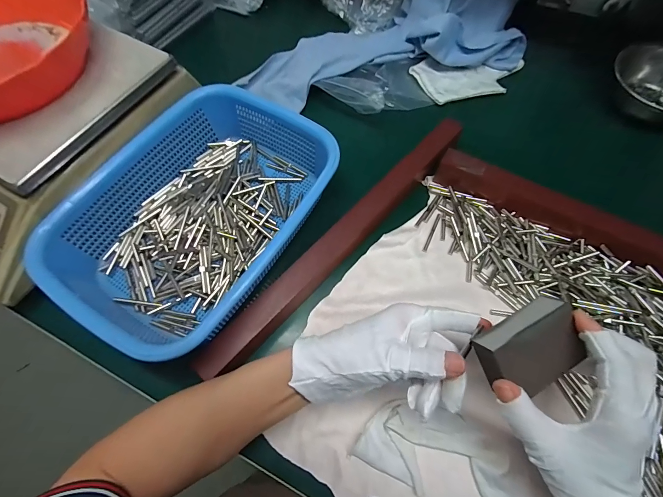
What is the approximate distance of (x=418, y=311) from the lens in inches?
9.93

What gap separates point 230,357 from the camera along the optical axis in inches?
11.44

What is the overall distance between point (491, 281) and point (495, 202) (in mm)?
97

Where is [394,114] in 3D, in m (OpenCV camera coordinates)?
(0.088, -0.187, 0.456)

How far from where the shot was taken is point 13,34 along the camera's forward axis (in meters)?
0.359

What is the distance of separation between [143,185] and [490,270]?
0.404 meters

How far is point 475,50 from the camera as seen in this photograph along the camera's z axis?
0.474 meters

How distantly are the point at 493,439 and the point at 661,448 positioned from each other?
141mm

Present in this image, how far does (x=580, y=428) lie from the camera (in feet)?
0.685

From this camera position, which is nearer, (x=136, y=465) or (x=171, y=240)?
(x=136, y=465)

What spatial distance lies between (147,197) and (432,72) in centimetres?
42.7

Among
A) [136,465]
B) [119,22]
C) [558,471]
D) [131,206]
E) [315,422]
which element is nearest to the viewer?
[558,471]

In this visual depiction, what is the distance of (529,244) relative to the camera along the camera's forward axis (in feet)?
1.162

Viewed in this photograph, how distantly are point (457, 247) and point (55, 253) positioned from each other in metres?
0.413

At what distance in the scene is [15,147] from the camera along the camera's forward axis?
0.999ft

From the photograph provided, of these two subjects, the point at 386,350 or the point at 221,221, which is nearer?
the point at 386,350

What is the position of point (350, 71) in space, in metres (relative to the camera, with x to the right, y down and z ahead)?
(0.028, -0.252, 0.464)

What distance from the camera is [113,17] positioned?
439 millimetres

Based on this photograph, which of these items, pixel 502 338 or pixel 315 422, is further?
pixel 315 422

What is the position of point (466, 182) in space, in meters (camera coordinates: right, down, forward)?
(0.162, -0.079, 0.391)

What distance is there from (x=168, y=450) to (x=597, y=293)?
414 millimetres

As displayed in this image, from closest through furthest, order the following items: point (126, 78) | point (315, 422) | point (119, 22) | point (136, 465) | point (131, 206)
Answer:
point (136, 465)
point (315, 422)
point (126, 78)
point (131, 206)
point (119, 22)

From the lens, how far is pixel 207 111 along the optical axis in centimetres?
40.2
